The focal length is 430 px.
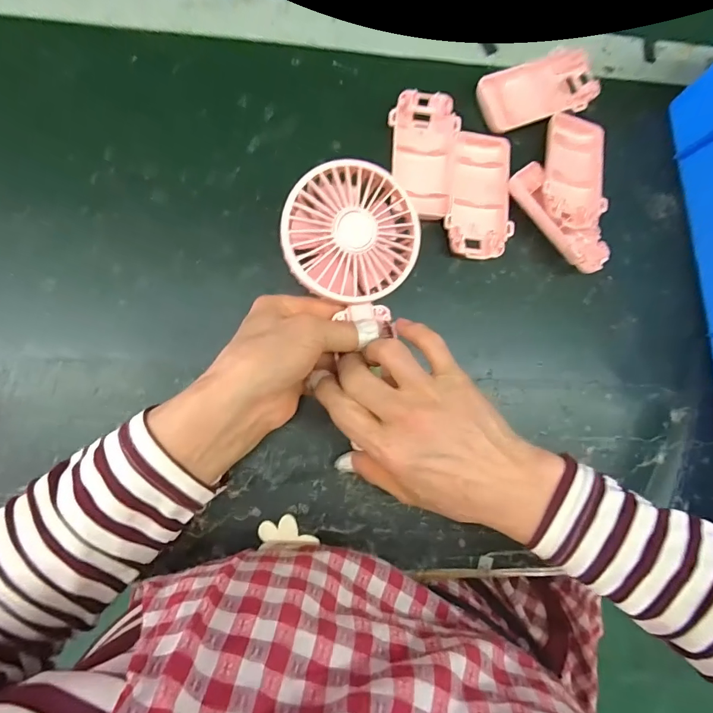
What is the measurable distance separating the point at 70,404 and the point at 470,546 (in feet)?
0.982

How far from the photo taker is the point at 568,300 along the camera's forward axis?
0.346m

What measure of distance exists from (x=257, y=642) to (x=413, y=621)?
3.57 inches

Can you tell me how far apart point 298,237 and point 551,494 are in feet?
0.676

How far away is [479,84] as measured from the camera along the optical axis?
341 millimetres

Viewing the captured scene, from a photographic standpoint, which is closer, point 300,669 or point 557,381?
point 300,669

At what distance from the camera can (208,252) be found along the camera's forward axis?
12.41 inches

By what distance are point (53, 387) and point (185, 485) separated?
0.445 ft

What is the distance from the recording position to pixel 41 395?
29.3 cm

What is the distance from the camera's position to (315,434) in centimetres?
31.2

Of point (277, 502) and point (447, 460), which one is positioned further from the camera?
point (277, 502)

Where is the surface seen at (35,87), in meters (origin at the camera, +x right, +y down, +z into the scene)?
(-0.226, -0.189, 0.305)

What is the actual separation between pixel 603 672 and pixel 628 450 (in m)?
1.221

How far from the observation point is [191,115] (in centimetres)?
32.0

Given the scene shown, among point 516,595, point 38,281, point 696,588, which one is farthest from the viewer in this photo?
point 516,595

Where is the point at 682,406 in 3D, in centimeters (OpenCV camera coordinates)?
(25.9, 3.9, 34.3)

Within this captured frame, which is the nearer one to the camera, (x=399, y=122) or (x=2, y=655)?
(x=2, y=655)

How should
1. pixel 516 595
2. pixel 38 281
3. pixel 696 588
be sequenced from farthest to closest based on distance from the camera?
pixel 516 595, pixel 38 281, pixel 696 588

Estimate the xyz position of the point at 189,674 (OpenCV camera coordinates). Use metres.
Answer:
(-0.060, 0.113, 0.155)

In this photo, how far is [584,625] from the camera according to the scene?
361 millimetres

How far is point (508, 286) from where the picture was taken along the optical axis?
0.340m

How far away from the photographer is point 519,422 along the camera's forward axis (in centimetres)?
34.0

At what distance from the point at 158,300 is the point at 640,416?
0.378 metres
